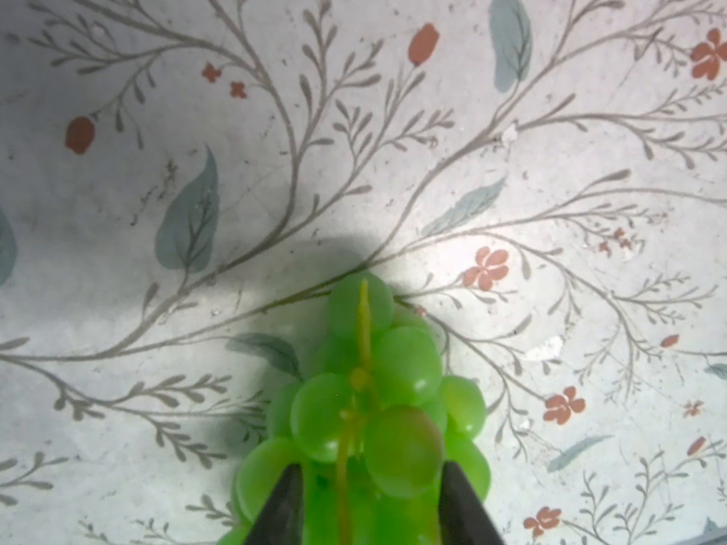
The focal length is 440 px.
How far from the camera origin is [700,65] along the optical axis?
0.13m

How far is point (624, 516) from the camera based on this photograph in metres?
0.23

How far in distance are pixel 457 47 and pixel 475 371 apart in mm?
101

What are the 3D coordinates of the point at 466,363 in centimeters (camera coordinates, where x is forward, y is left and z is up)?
(15.8, -3.6, -2.9)

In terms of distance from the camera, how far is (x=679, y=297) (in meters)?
0.17

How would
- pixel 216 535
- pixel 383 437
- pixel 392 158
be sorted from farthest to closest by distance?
pixel 216 535, pixel 392 158, pixel 383 437

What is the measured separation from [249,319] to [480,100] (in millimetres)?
86

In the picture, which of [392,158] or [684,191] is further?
[684,191]

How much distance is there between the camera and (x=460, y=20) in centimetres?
10.7

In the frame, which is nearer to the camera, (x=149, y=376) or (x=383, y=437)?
(x=383, y=437)

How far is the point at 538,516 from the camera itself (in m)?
0.21

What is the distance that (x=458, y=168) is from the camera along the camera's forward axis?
124 millimetres

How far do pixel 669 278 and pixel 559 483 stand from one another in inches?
3.78

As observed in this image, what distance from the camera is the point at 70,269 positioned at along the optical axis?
113 mm

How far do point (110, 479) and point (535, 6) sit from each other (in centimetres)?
17.8

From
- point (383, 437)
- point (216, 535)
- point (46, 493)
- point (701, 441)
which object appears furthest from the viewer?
point (701, 441)

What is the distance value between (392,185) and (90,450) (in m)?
0.12

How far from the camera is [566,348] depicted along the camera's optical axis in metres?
0.17

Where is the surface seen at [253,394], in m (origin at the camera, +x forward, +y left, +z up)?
(0.143, 0.034, -0.035)

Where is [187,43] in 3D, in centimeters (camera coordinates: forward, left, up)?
(9.6, 3.9, 4.8)

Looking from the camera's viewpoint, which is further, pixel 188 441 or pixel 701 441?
pixel 701 441

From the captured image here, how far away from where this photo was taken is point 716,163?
144 millimetres

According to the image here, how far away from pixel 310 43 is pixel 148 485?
0.14 metres
